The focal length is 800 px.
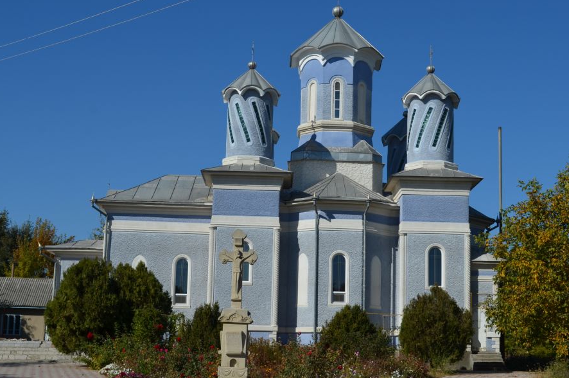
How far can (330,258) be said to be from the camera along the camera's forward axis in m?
25.0

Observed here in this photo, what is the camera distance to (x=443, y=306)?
22183 mm

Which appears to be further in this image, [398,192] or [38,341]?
[38,341]

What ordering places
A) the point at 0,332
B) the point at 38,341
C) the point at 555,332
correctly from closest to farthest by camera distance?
the point at 555,332 → the point at 38,341 → the point at 0,332

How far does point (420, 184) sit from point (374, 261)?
2915mm

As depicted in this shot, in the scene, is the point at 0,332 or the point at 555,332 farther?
the point at 0,332

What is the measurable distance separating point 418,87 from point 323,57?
3.85 m

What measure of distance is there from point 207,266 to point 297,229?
11.2ft

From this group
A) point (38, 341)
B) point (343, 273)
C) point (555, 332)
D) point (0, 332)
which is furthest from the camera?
point (0, 332)

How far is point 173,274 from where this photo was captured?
26811 mm

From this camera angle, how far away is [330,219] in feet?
83.1

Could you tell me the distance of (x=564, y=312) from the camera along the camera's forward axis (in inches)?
797

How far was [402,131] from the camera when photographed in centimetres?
3164

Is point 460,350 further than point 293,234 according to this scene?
No

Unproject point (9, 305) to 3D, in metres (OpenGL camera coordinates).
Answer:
(-13.71, -5.78, -40.21)

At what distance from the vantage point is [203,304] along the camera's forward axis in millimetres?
24901

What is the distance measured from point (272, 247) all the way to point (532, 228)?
26.6 ft

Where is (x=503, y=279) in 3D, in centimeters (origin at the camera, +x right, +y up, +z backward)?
(622, -258, -2244)

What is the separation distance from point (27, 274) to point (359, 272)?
3348 centimetres

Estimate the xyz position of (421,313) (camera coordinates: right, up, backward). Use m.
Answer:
(3.80, -3.44, -21.94)

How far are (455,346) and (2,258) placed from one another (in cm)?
4337

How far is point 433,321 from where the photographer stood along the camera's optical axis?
21.8 m

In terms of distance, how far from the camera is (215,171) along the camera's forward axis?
25.4 meters
